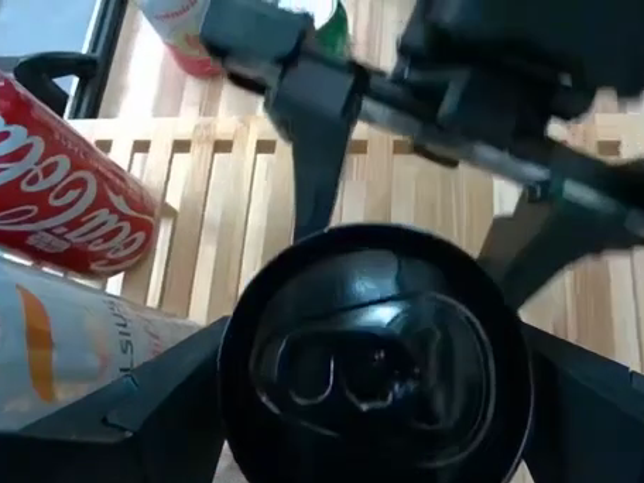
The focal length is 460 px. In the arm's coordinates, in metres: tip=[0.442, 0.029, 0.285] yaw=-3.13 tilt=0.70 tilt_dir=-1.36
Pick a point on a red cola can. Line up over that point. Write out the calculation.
Red cola can: at (13, 168)
Where the gripper would land: (368, 337)
Error right in the image ~ -0.126 m
Error up in the image ~ 0.066 m
Image right, in the arm's axes = (cos(yaw), sin(yaw)) = (cos(-3.13), sin(-3.13)) = (-1.000, -0.012)
Image up, in the arm's axes = (-sin(yaw), cos(yaw)) = (0.012, -1.000)
Move = error right * image right + error up * image up = -0.126 * (-1.000, -0.012) + 0.066 * (0.012, -1.000) = (0.127, -0.064) m
New position = tip + move = (0.442, 0.029) + (0.127, -0.064) = (0.569, -0.035) m
Distance to move = sqrt(0.127**2 + (-0.064)**2) = 0.142 m
Lined up to begin with (within 0.02 m)? 0.142 >= 0.02, so no
